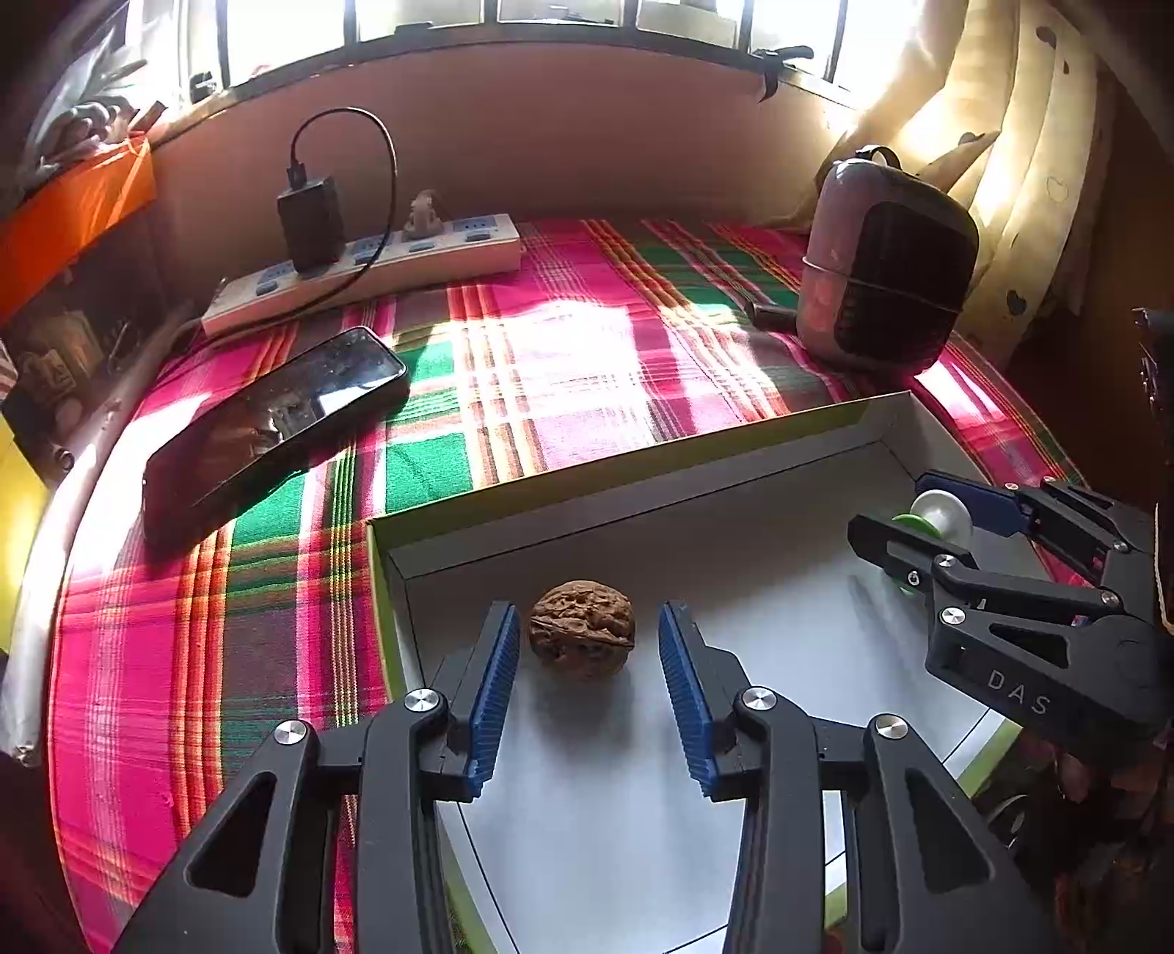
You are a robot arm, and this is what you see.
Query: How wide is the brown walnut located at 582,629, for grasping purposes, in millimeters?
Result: 30 mm
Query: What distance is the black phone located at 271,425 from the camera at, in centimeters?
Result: 17.5 cm
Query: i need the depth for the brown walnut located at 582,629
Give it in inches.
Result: 4.5 in
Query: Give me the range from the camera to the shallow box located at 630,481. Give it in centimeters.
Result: 14.8 cm
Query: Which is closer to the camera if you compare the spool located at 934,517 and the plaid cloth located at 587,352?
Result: the spool
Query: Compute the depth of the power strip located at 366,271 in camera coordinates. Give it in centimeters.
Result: 25.7 cm
